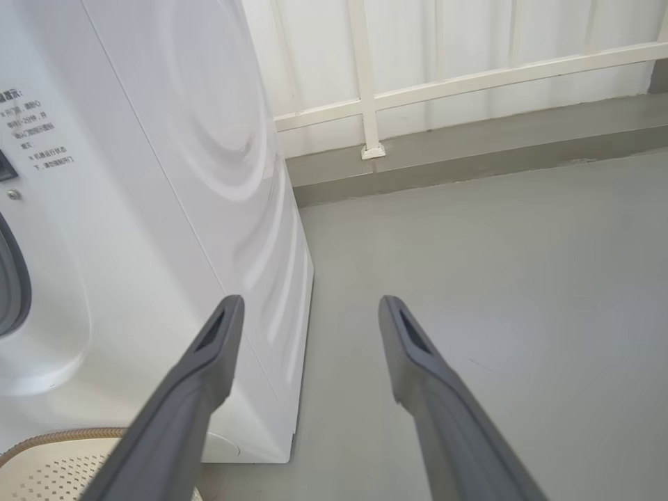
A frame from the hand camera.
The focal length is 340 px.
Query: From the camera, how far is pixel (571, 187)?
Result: The depth is 92.7 centimeters.
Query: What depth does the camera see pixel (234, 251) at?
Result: Around 36.4 centimeters.
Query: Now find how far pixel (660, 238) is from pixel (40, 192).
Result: About 97.9 centimeters, straight-line.
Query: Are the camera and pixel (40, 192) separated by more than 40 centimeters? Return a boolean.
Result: false
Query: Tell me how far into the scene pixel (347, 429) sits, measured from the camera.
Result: Around 49.9 centimeters.
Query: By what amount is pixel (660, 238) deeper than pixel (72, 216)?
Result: About 50.1 centimeters further away.
